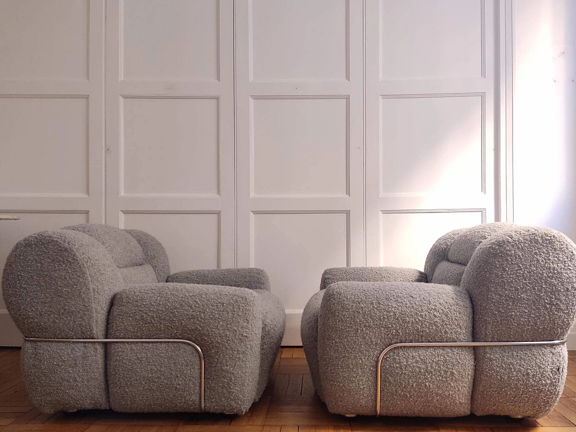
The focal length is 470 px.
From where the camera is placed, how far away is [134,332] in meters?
1.58

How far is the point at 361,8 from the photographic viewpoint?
279 centimetres

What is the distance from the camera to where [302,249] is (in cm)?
279

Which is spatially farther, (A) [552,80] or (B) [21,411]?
(A) [552,80]

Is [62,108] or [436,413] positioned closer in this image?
[436,413]

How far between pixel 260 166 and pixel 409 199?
895 millimetres

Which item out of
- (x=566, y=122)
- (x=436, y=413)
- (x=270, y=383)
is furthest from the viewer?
(x=566, y=122)

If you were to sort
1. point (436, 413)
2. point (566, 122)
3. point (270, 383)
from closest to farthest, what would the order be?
point (436, 413) → point (270, 383) → point (566, 122)

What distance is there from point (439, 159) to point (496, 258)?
142 centimetres

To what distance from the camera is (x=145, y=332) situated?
5.20 ft

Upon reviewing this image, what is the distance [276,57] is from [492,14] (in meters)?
1.30

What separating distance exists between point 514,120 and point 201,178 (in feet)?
6.11

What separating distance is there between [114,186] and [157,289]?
4.51ft

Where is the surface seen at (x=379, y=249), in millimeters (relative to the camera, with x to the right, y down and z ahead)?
(535, 198, 2765)

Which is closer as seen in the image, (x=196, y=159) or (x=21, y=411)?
(x=21, y=411)

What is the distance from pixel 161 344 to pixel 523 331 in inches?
45.9

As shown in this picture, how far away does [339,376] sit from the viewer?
1.50 m

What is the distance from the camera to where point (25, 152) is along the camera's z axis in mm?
2862

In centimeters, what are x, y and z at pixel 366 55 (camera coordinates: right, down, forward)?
(46, -94, 279)

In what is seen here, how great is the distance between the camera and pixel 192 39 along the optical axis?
2824 mm

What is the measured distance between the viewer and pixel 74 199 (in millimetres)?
2819

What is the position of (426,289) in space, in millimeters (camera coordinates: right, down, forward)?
(454, 242, 1539)

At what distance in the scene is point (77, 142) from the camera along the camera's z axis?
285 centimetres
